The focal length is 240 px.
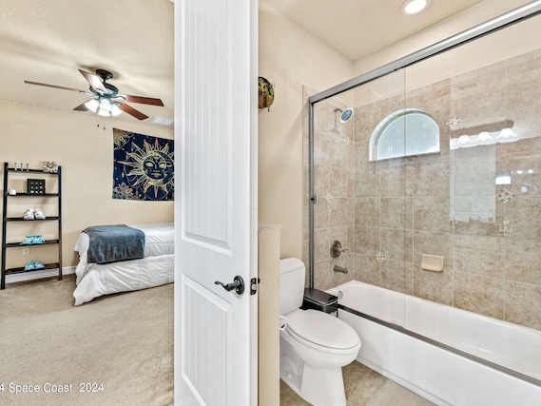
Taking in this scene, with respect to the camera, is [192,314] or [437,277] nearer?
[192,314]

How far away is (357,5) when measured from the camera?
1.83 meters

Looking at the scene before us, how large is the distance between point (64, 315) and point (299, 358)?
224 cm

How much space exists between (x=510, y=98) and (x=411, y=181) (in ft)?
2.59

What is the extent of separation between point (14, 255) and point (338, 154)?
3.71 m

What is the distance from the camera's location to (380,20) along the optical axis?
1.96 m

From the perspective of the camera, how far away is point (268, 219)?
1.87 m

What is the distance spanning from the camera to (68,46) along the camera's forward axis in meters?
2.12

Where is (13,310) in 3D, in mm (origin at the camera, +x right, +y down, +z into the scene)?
(-2373, 994, 2287)

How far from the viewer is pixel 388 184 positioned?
2.11m

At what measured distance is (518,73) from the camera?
1.58m

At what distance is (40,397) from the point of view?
1.41m

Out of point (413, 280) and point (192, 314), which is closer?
point (192, 314)

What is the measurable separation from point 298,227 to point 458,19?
80.5 inches

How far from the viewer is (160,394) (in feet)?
4.74

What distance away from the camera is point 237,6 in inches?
33.6

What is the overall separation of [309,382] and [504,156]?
6.40 ft

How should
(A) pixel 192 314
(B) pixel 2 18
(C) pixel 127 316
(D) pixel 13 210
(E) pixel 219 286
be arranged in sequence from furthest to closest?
1. (D) pixel 13 210
2. (C) pixel 127 316
3. (B) pixel 2 18
4. (A) pixel 192 314
5. (E) pixel 219 286

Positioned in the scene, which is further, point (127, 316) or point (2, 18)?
point (127, 316)

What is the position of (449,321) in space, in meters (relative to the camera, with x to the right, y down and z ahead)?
(1.33, 0.88, 1.79)

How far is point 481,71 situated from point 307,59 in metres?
1.30

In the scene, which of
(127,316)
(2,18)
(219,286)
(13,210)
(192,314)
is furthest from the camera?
(13,210)

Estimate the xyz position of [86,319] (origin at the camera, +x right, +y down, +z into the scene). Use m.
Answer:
(-1.69, 1.08, 2.26)
